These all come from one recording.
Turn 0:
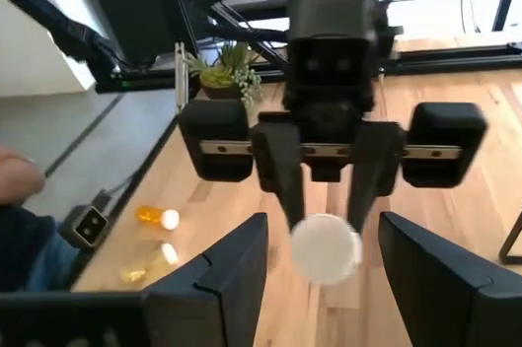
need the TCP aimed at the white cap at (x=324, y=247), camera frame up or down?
Down.
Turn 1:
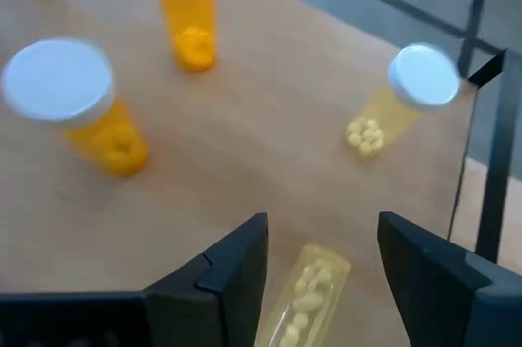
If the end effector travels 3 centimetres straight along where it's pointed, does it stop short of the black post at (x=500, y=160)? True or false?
True.
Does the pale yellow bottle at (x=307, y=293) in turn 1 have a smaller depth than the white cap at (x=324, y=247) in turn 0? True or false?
False.
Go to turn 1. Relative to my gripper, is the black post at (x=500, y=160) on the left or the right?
Right.
